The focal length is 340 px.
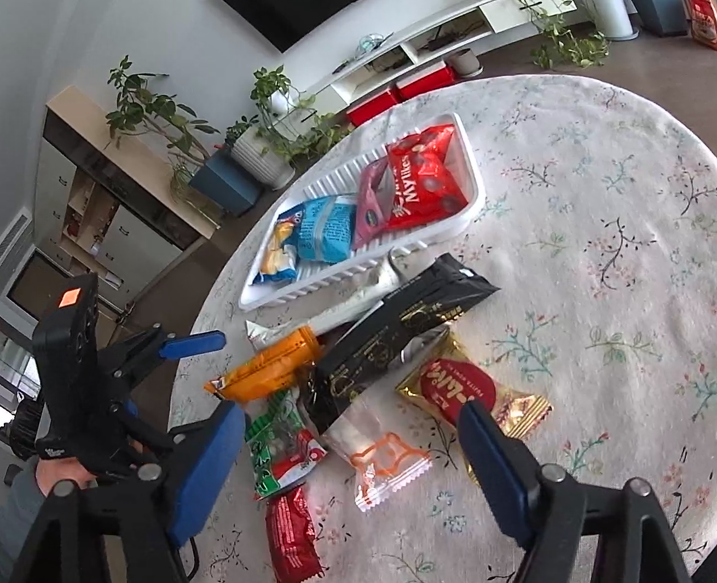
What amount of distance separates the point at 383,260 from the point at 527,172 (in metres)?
0.149

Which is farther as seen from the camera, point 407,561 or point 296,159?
point 296,159

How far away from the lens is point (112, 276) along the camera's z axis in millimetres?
3928

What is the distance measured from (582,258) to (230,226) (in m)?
2.898

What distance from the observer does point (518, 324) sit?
0.181 meters

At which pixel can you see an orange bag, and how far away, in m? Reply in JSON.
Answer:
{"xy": [270, 367], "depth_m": 0.238}

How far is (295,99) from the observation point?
194.3 cm

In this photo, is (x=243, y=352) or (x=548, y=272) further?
(x=243, y=352)

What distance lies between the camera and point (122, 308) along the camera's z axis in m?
4.425

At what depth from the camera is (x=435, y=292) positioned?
20.1 cm

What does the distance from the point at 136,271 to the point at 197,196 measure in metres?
1.802

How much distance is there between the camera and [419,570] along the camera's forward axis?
4.87 inches

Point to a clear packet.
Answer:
(382, 459)

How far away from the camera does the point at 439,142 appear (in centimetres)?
28.0

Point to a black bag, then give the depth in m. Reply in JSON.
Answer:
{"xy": [403, 320], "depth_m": 0.197}

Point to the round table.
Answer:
[648, 242]

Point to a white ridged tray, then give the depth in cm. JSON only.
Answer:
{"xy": [476, 195], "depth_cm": 22.2}

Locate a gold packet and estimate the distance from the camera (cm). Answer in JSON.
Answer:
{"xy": [473, 391], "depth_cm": 15.4}

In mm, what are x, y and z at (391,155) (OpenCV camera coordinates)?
(32, -133, 309)

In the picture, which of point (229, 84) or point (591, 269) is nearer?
point (591, 269)

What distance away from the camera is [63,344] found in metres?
0.123

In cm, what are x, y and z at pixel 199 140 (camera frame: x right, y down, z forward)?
(-126.5, -124.2, 230.1)

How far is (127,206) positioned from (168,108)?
4.566ft
